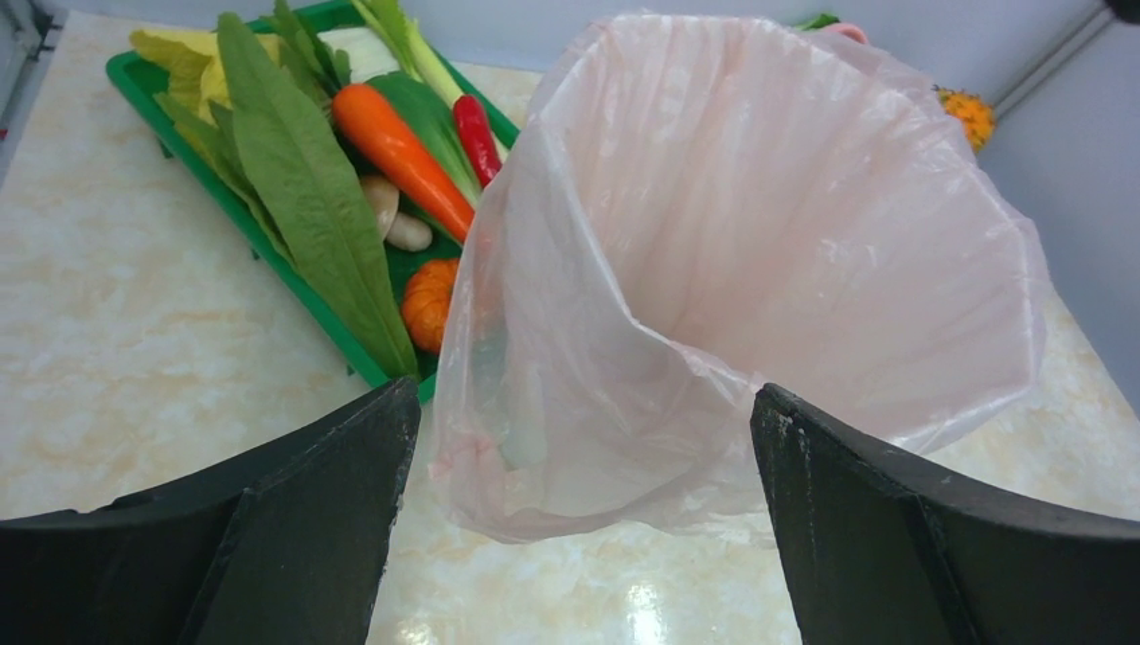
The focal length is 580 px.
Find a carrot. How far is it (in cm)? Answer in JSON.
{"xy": [366, 117], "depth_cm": 43.2}
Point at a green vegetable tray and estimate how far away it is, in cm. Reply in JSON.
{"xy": [136, 77], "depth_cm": 45.2}
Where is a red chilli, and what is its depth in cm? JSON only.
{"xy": [468, 113], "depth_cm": 47.4}
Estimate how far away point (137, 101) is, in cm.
43.2
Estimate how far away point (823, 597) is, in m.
0.104
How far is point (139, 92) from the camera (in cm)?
43.4
